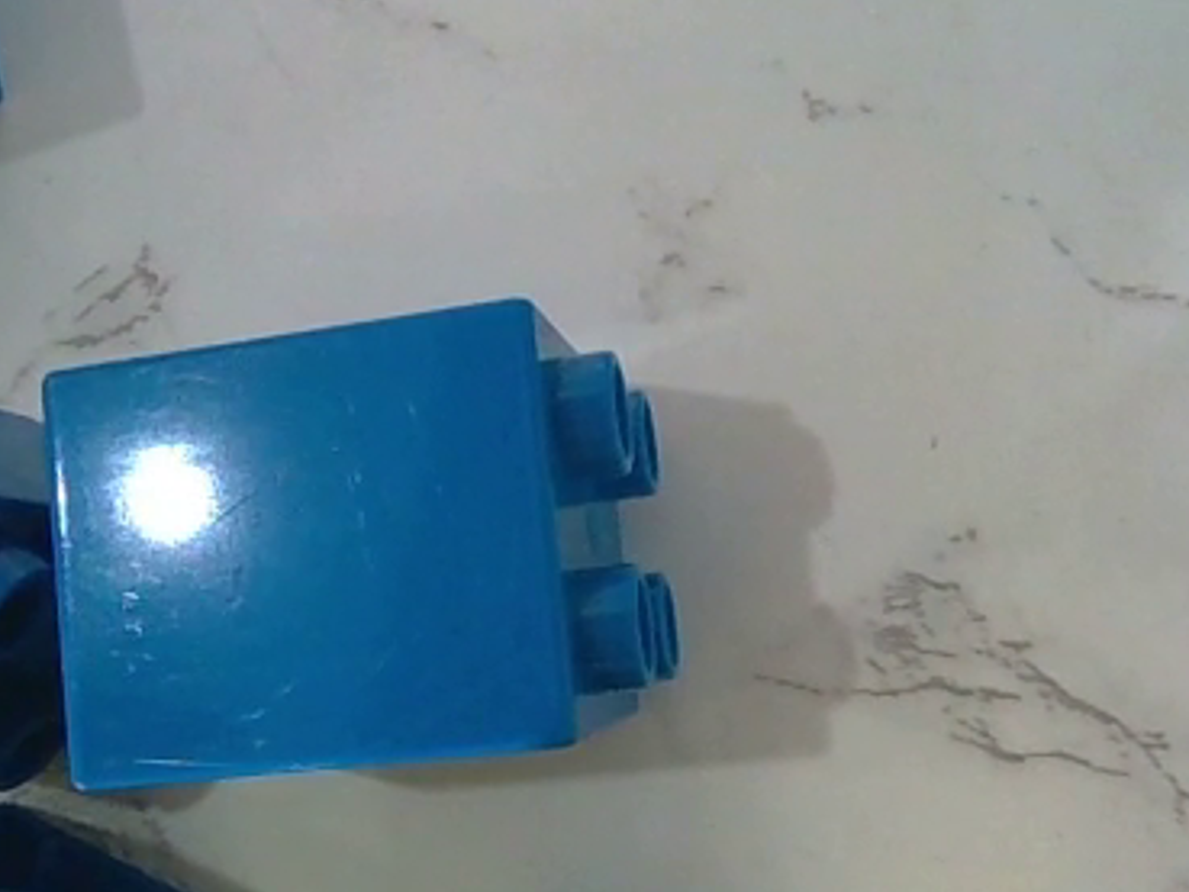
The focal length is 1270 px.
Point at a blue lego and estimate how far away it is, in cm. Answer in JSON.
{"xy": [339, 542], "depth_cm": 9.0}
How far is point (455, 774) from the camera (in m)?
0.120
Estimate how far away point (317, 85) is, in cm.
12.6
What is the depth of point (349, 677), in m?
0.090
